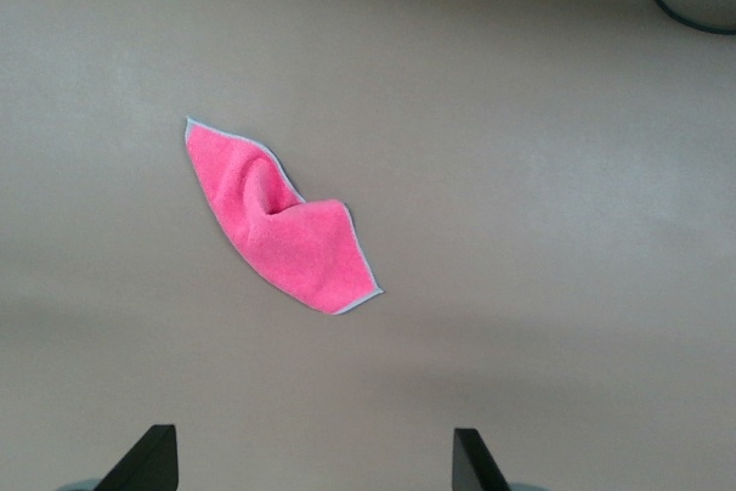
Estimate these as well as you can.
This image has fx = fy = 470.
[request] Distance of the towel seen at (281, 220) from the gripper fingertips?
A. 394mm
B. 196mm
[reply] A.
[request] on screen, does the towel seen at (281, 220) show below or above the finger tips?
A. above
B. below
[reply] A.
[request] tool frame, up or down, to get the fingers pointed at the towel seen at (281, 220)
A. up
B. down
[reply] A.
